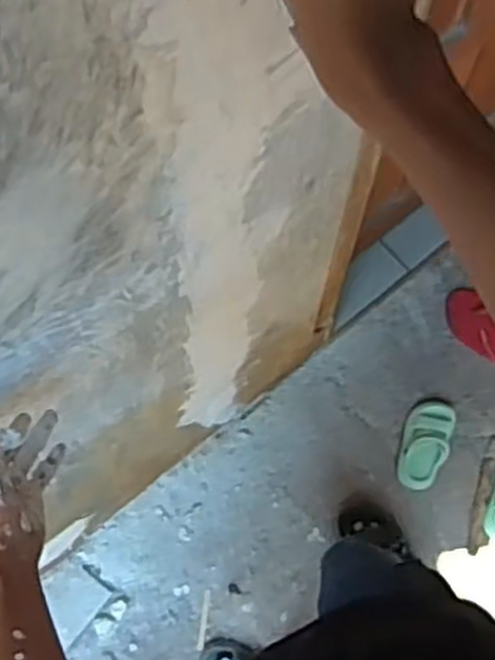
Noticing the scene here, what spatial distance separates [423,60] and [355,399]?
1256 millimetres

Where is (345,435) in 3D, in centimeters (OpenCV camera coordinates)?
(18.6, 20.3, 158.8)

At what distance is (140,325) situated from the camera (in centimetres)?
82.3

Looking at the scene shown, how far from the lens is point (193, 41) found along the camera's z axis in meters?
0.510

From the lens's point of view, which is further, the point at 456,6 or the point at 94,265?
the point at 456,6

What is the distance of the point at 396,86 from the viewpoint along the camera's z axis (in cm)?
37.3

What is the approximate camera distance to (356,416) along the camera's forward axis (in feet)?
5.227

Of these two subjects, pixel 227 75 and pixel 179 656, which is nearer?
pixel 227 75

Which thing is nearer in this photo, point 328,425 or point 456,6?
point 456,6

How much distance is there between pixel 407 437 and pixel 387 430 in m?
0.040

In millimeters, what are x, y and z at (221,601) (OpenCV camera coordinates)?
(-49, 501, 1513)

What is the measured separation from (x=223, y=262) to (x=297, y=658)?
41.6 centimetres

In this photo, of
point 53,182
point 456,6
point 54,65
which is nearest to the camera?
point 54,65

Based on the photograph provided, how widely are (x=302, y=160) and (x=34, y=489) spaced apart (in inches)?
15.24

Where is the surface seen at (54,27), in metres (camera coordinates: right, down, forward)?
(-0.097, -0.152, 0.419)

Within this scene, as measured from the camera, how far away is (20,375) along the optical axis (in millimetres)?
720

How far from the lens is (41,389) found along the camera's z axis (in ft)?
2.582

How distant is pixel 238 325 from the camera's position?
1.082 metres

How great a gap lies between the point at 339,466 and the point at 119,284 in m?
0.953

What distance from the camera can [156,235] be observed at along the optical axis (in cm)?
68.7

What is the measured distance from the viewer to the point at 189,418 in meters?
1.257

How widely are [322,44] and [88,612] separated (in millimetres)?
1342

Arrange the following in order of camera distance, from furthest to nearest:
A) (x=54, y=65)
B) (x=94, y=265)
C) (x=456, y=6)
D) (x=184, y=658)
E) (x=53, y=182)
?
(x=184, y=658)
(x=456, y=6)
(x=94, y=265)
(x=53, y=182)
(x=54, y=65)
